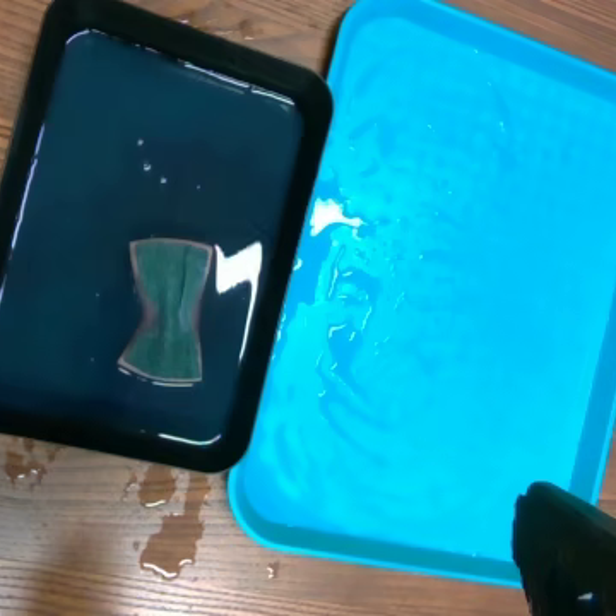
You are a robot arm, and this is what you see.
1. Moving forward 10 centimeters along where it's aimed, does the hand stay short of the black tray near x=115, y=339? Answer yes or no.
yes
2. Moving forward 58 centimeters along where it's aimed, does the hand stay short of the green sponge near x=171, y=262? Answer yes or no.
no
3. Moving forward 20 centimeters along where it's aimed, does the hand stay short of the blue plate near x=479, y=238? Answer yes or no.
yes
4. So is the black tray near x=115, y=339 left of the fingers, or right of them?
left
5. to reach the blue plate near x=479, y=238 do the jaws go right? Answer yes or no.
yes
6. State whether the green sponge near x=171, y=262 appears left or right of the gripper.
left
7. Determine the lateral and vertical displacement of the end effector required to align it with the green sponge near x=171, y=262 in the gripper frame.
left 4.9 centimeters / down 5.9 centimeters
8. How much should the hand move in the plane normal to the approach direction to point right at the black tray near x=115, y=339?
left 8.9 centimeters / down 11.0 centimeters
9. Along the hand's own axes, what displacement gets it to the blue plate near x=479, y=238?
right 18.0 centimeters / down 6.8 centimeters / forward 34.1 centimeters
